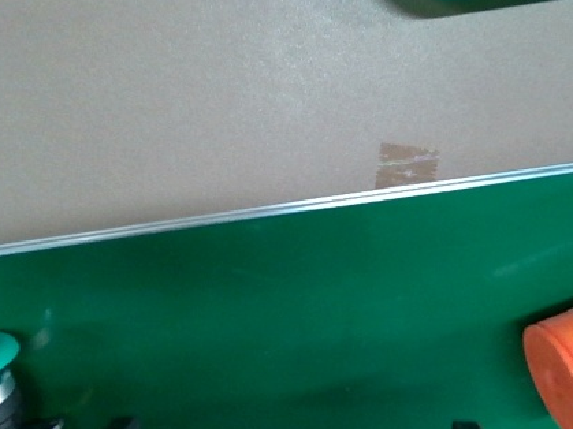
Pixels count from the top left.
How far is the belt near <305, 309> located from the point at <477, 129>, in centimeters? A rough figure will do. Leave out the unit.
13
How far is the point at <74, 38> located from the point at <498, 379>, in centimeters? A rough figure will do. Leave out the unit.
23
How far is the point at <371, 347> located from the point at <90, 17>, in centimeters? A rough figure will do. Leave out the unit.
19
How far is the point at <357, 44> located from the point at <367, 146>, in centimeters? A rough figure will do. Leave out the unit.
5
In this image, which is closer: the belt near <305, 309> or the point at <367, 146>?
belt near <305, 309>
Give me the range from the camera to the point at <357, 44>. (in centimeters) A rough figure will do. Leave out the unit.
25
